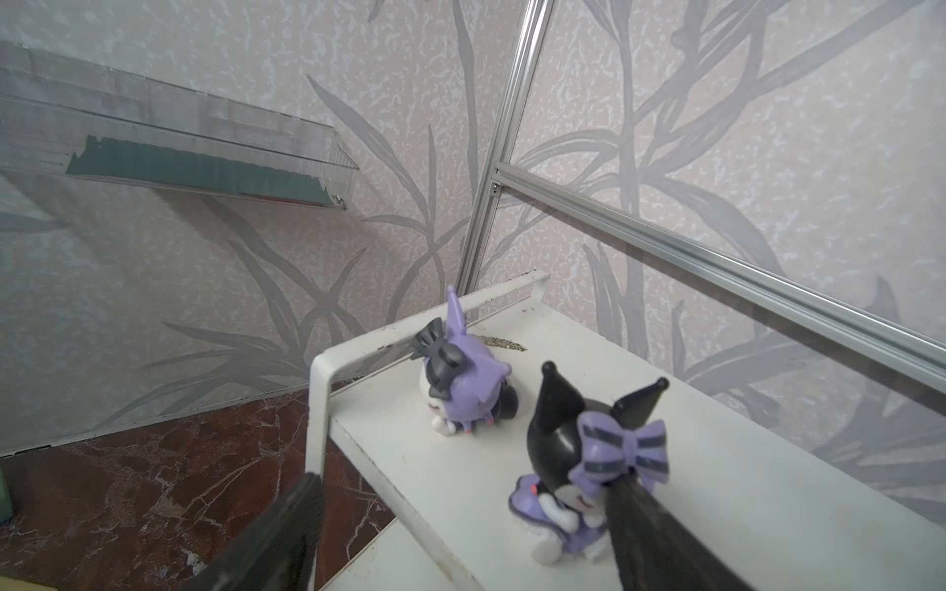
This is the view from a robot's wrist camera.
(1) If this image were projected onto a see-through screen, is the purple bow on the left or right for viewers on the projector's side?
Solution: Right
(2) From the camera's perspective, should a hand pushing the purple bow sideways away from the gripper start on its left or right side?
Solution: Left
